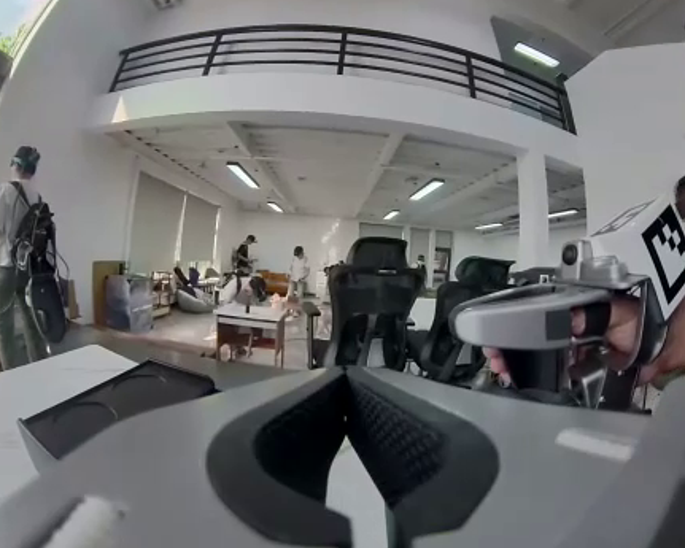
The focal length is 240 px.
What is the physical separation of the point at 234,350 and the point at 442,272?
14.917ft

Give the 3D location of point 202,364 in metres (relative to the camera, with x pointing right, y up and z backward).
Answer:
(-1.332, -0.891, -2.068)

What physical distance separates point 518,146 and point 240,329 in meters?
3.491

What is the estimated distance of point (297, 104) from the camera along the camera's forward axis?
190.2 cm

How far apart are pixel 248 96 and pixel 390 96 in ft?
4.509

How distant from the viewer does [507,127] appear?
196.5cm

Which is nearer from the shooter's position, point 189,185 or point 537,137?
point 537,137

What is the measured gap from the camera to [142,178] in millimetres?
3073

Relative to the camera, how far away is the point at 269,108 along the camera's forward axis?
6.221 ft

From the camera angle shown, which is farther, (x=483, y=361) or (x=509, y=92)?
(x=509, y=92)

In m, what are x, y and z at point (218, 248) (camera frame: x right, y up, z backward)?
(-3.043, 0.587, -5.480)

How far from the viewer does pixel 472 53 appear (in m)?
1.992

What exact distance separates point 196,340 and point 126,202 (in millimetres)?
2391

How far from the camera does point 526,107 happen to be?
2.144m

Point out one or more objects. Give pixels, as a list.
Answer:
- box (105, 405)

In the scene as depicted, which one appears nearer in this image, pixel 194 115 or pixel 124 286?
pixel 194 115

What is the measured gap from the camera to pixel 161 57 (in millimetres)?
1870

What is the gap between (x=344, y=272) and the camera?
1107mm
